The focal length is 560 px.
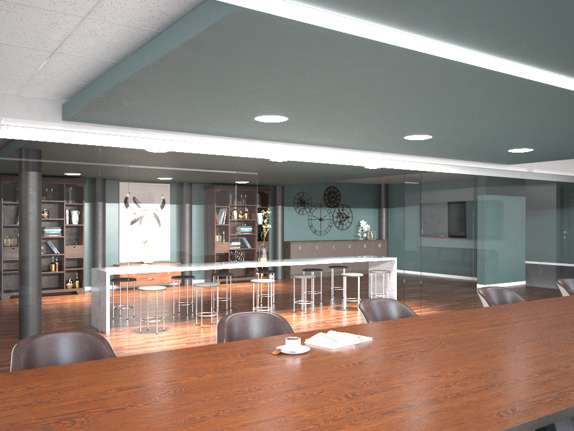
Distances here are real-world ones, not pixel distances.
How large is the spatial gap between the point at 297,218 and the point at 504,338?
33.6 ft

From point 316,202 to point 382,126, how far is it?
8.66 m

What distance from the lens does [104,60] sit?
10.6 ft

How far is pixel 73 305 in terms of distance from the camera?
14.5ft

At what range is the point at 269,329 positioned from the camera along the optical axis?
10.00 feet

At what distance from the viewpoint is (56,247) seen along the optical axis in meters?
4.35

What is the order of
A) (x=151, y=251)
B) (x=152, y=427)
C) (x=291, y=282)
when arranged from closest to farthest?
1. (x=152, y=427)
2. (x=151, y=251)
3. (x=291, y=282)

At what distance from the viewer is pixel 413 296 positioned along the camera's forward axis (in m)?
6.63

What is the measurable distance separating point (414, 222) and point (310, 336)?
13.8ft

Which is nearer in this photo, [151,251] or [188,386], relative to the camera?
[188,386]

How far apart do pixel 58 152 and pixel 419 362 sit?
3.34 m

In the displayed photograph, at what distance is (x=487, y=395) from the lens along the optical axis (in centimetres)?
178

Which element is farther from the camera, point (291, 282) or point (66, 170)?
point (291, 282)

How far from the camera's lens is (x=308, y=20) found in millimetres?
2098

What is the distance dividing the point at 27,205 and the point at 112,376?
8.82 feet

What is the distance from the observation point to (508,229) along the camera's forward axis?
769cm

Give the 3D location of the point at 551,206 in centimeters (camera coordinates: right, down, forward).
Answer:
(393, -13, 829)

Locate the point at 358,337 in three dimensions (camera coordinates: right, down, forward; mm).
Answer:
(341, 580, 2634)

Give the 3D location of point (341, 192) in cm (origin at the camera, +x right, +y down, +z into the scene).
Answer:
(132, -56, 1360)

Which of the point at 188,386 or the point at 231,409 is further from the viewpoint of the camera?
the point at 188,386

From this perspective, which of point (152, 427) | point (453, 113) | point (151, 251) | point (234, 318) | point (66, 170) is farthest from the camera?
point (151, 251)

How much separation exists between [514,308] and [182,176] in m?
2.92

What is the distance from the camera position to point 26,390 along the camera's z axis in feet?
5.98
